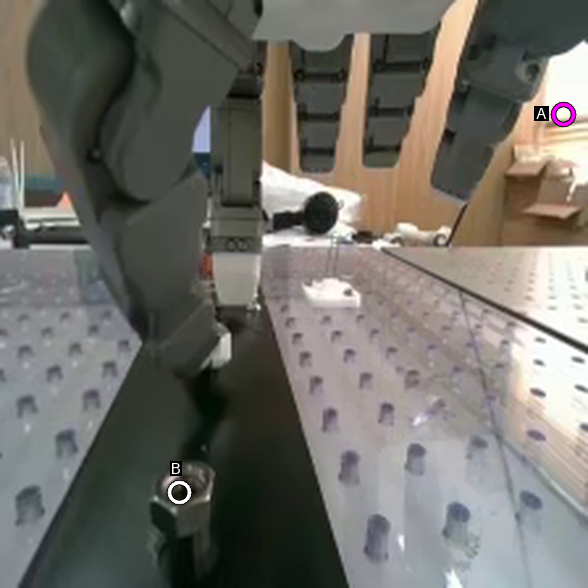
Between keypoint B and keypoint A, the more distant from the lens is keypoint A.
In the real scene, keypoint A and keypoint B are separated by 145.6 inches, point to point.
